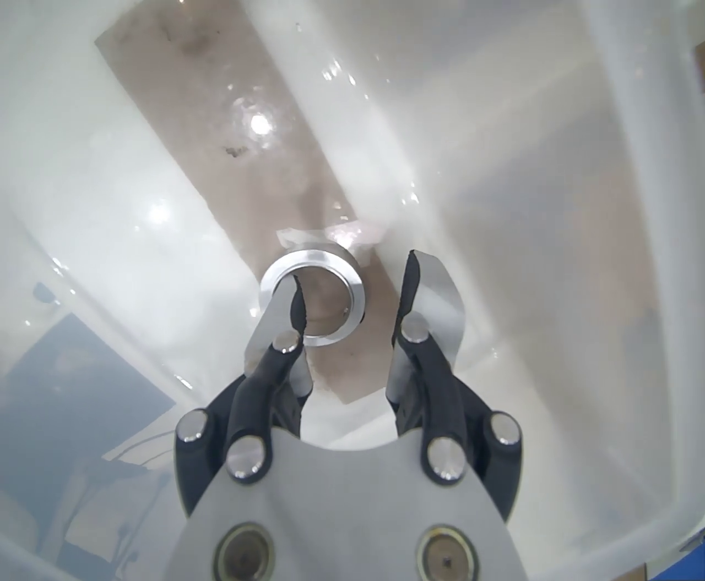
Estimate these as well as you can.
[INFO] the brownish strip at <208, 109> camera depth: 10.3 cm
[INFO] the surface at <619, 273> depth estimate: 14.0 cm
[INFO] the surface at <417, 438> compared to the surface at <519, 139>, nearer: the surface at <417, 438>
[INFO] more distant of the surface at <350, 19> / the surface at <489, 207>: the surface at <489, 207>
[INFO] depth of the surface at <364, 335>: 14.5 cm
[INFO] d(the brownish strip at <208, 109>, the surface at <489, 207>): 13.0 cm
